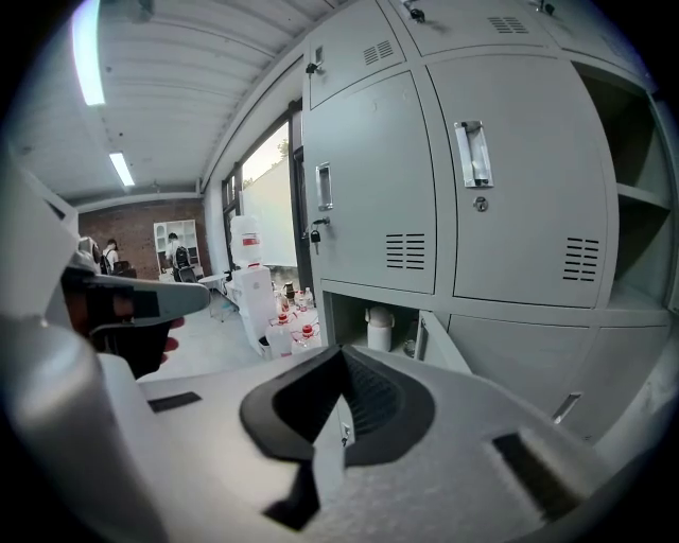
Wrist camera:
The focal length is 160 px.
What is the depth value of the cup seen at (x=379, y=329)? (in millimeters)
419
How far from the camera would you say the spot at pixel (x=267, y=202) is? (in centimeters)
181.1
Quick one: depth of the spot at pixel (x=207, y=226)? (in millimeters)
3030
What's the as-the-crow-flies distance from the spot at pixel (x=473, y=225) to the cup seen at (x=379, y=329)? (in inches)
13.3
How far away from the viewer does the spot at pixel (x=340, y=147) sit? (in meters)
0.291
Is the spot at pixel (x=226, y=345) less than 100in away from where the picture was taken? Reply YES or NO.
YES
